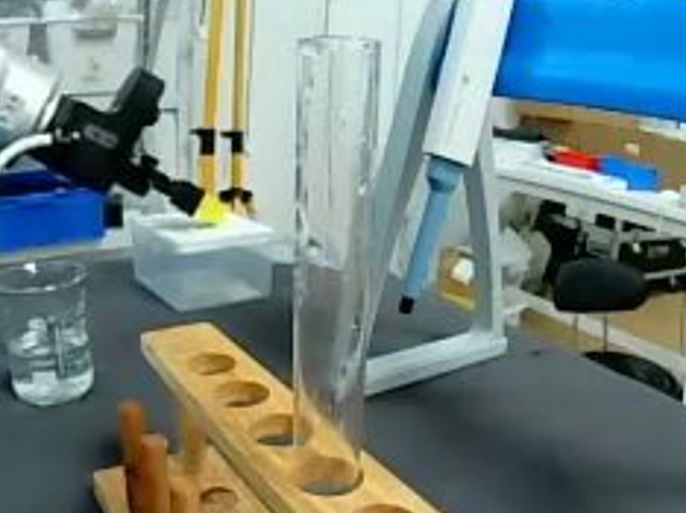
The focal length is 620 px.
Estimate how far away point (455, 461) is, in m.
0.34
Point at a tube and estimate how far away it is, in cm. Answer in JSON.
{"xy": [335, 65], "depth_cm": 13.1}
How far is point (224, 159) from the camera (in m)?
2.17
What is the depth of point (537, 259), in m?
3.01
